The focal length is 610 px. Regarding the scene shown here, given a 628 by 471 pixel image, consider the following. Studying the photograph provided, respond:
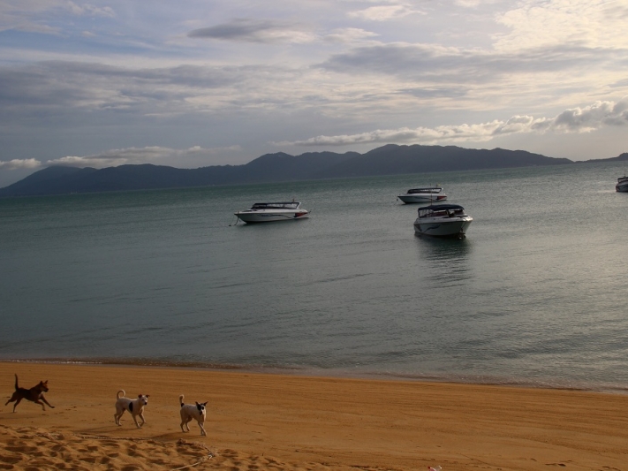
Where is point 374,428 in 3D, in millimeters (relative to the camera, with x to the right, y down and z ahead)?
(1113, 3518, 11142)

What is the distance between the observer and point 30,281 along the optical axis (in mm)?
35898

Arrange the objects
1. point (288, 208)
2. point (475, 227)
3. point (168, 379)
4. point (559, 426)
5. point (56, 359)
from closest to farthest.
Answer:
point (559, 426), point (168, 379), point (56, 359), point (475, 227), point (288, 208)

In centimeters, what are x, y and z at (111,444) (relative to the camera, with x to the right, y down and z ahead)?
(-310, 320, 933)

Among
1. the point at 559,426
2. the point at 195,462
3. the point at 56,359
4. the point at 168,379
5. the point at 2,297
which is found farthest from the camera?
the point at 2,297

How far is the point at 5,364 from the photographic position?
1785 cm

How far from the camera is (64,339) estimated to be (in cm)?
2160

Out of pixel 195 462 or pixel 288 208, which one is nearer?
pixel 195 462

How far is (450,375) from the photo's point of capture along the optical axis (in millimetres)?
15677

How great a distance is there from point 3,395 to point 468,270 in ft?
76.3

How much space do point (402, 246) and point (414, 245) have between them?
1117 mm

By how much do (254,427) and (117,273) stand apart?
27.8 meters

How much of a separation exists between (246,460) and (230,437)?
1539 mm

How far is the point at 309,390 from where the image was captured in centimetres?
1397

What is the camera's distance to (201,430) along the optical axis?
10.3m

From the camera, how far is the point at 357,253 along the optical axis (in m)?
40.3

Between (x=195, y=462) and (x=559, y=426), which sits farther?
(x=559, y=426)

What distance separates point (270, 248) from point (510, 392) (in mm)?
34123

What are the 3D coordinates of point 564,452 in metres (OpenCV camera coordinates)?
(4.07, 3.51, 9.92)

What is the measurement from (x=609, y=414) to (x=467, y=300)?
1196 centimetres

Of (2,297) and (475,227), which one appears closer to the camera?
(2,297)

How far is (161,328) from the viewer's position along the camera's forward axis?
2224cm

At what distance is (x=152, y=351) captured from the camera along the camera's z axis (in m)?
19.4
